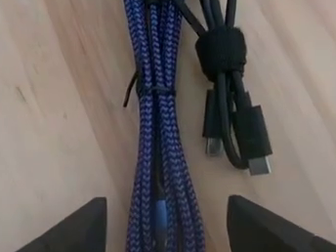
From the wrist camera view, is the small plug at (253, 134) on the gripper's left side? Format: JSON

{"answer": false}

Moving forward 30 mm along where it's aimed, does the hand stay short of the small plug at (253, 134)? Format: JSON

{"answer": false}

